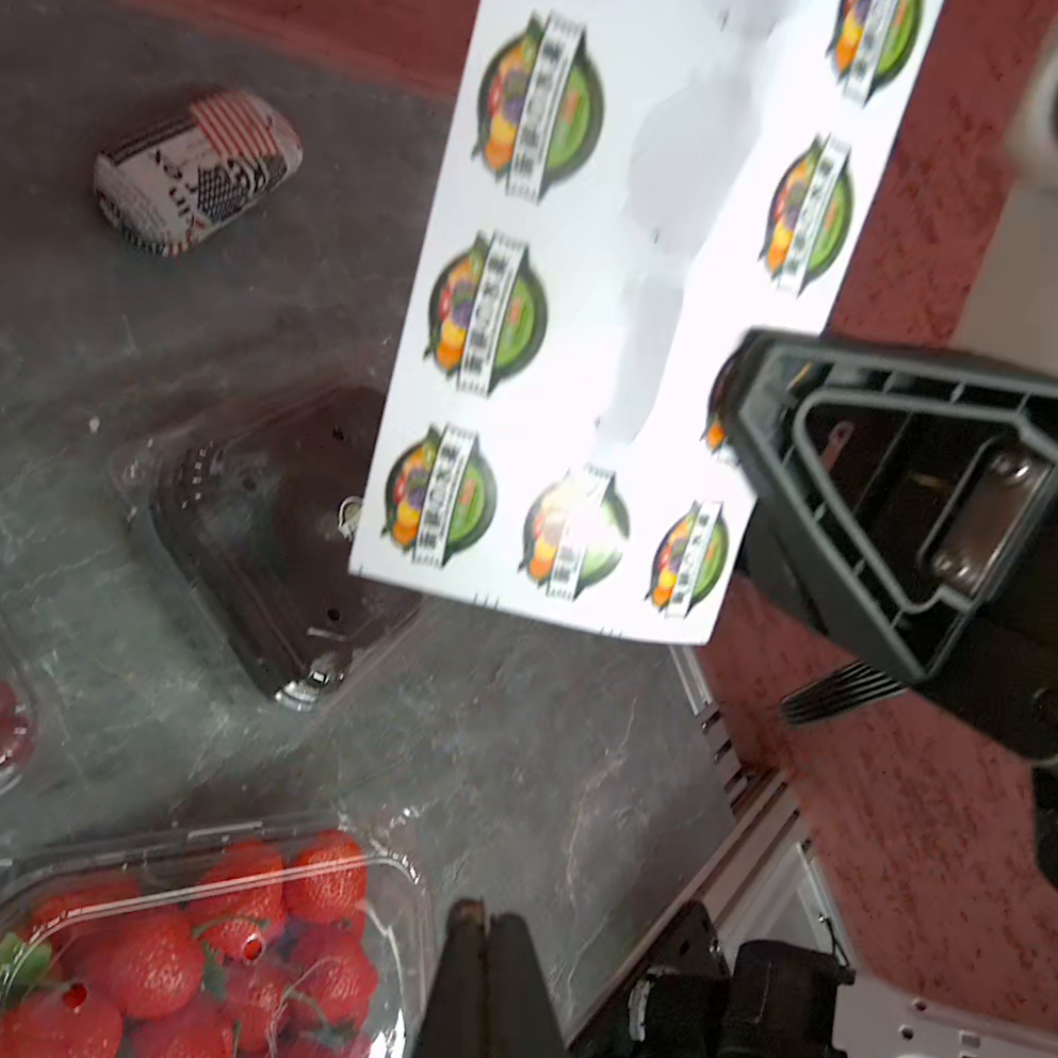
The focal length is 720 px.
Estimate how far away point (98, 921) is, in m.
0.28
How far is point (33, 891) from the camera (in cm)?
27.2
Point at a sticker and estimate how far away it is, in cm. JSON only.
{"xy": [490, 314], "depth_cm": 11.5}
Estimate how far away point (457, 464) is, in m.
0.12
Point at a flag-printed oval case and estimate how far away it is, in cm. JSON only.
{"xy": [192, 172], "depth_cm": 43.2}
